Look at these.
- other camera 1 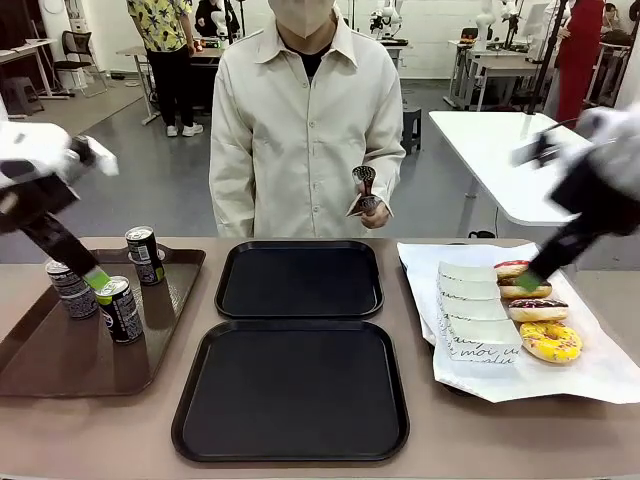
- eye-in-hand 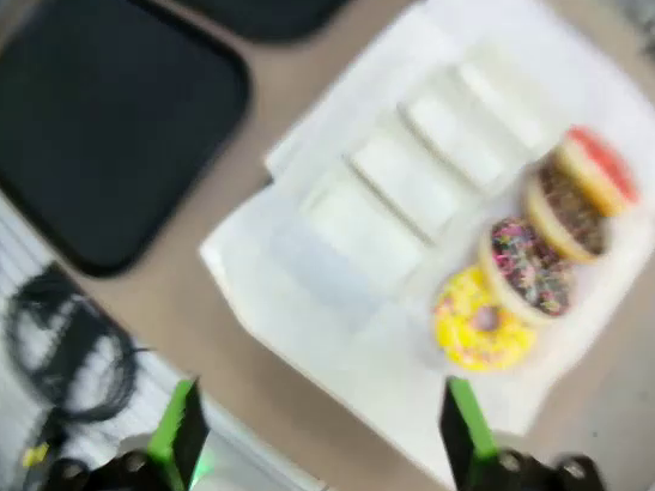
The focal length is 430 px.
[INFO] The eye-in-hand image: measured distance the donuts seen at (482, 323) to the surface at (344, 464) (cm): 19.2
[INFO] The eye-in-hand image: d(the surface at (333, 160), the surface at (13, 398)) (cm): 64.7
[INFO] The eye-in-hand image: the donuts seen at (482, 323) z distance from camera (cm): 35.5
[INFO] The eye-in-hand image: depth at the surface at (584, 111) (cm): 37.8
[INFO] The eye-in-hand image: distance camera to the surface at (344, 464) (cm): 38.9
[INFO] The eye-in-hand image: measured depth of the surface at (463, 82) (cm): 37.5
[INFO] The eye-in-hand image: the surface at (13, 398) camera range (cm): 55.6
